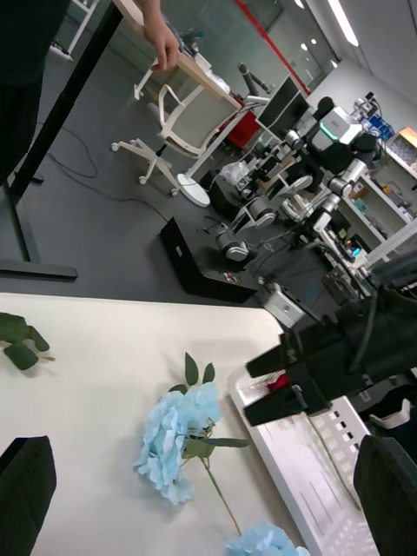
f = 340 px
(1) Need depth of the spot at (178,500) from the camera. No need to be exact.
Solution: approx. 0.5 m
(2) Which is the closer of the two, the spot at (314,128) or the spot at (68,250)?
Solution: the spot at (68,250)
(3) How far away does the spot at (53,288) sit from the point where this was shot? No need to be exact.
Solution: approx. 1.6 m
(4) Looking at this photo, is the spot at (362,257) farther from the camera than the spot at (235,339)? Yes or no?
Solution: yes
